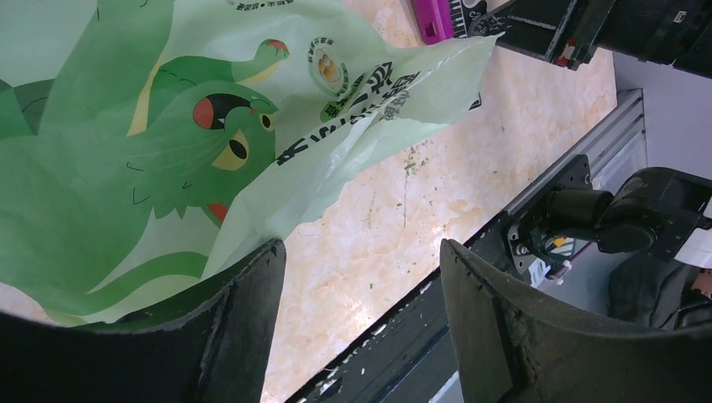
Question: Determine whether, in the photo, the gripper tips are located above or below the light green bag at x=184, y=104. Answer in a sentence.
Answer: In the photo, the gripper tips are below the light green bag at x=184, y=104.

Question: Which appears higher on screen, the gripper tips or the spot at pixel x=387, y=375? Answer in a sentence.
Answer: The gripper tips are higher in the frame.

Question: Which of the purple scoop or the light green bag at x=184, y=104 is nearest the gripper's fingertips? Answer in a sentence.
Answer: The closer one is the light green bag.

